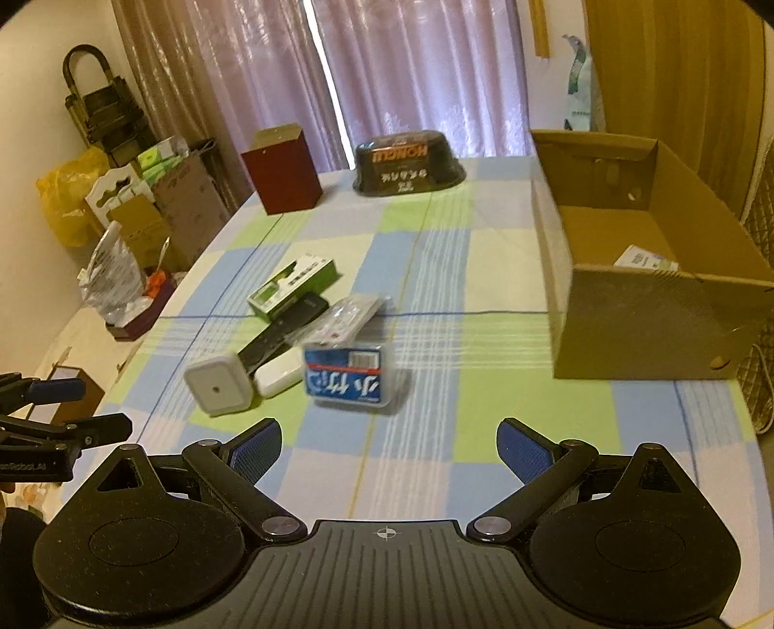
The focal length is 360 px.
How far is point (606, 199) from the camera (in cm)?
45.3
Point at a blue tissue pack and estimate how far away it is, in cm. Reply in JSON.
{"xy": [349, 379], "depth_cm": 31.0}
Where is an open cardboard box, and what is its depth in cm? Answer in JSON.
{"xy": [644, 310], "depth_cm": 22.2}
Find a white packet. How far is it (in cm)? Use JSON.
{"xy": [646, 259], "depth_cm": 32.1}
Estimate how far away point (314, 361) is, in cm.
32.0
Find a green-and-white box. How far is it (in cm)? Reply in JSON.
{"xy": [291, 282], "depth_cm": 44.3}
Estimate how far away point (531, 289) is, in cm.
39.0
